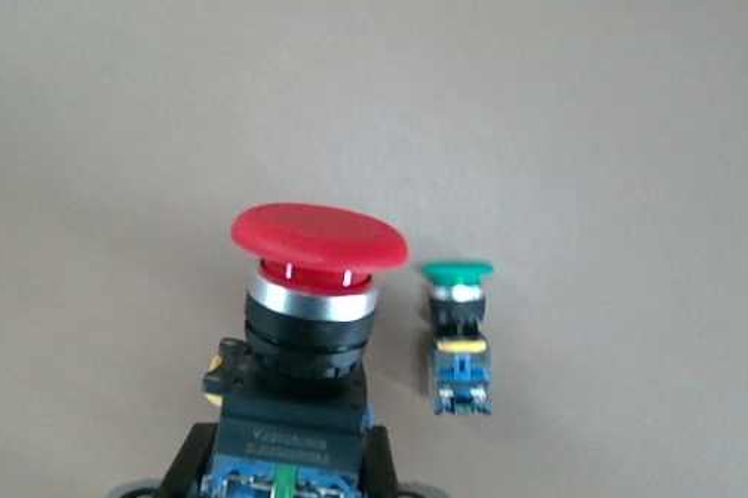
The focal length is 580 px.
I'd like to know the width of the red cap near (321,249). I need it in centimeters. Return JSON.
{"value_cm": 3.9}
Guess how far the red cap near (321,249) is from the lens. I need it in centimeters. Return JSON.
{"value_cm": 11.9}
